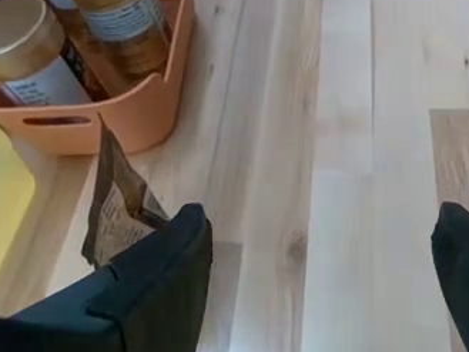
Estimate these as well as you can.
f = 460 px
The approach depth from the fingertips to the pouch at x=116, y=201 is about 12.0 cm.
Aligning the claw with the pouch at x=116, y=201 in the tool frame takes 9.5 cm left and 5.3 cm down.
